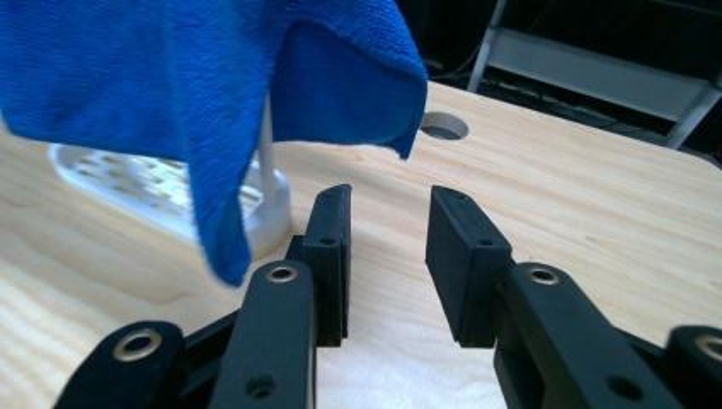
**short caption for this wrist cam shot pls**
Open gripper near a hanging blue towel

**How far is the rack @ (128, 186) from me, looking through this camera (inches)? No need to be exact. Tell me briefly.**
Approximately 9 inches.

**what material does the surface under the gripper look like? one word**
Wood

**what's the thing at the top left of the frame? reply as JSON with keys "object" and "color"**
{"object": "cloth", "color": "blue"}

